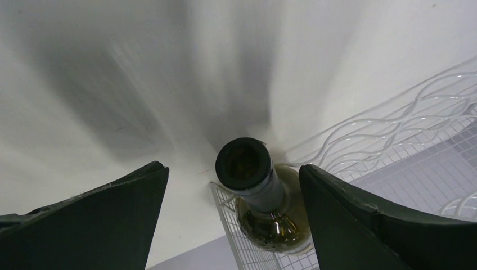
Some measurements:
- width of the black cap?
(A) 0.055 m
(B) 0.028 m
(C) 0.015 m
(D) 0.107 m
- B
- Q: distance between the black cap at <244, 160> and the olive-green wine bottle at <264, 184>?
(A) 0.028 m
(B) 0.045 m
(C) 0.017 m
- C
